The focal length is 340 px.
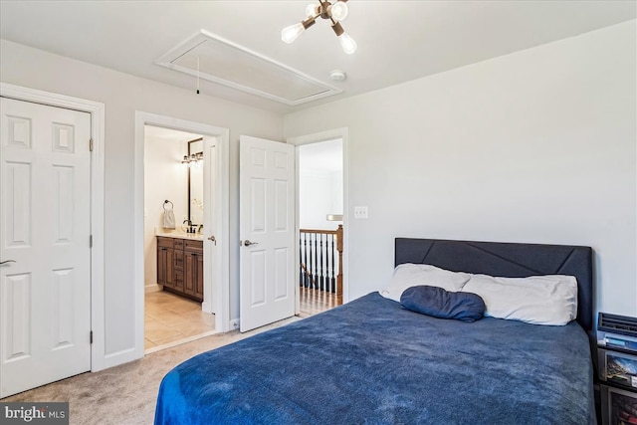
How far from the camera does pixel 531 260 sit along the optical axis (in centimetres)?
240

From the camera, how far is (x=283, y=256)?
155 inches

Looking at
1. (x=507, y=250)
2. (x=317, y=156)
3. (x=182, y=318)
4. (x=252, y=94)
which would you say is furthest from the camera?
(x=317, y=156)

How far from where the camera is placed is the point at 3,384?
2.31m

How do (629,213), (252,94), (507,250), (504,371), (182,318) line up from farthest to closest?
1. (182,318)
2. (252,94)
3. (507,250)
4. (629,213)
5. (504,371)

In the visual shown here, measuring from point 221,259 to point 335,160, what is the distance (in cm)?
520

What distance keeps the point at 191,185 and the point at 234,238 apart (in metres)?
2.66

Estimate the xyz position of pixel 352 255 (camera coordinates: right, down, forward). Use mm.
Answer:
(352, 439, 3486)

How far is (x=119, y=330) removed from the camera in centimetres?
285

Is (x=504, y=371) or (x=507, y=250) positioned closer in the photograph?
(x=504, y=371)

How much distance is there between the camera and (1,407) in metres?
2.19

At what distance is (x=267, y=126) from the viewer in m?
4.03

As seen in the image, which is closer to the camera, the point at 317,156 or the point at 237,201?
the point at 237,201

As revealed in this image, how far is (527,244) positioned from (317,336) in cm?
172

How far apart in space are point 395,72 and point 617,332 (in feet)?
7.65

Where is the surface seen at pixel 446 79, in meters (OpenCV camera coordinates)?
(1.08, -1.13, 2.88)

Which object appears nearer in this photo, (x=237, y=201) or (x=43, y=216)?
(x=43, y=216)

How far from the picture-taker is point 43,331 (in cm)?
248

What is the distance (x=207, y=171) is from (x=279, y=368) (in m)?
3.22

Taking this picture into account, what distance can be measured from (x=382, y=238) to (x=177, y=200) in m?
3.97

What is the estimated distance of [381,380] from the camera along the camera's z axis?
1318mm

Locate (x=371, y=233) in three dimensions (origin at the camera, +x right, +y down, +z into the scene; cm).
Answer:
(53, 21, 336)

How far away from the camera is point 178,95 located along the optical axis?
10.6ft
